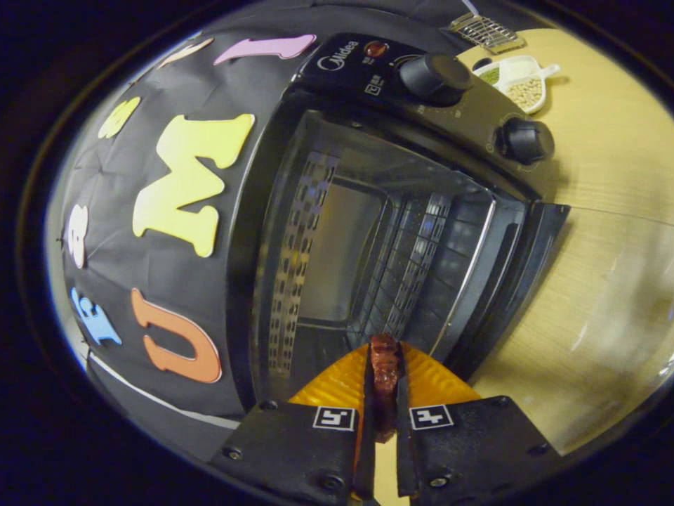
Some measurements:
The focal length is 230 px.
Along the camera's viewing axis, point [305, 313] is 366mm out.
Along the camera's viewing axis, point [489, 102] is 73mm out.
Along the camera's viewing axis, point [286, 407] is 64mm out.
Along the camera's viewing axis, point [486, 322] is 125mm out.
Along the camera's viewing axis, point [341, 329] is 357mm out.
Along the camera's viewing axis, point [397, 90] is 71mm out.
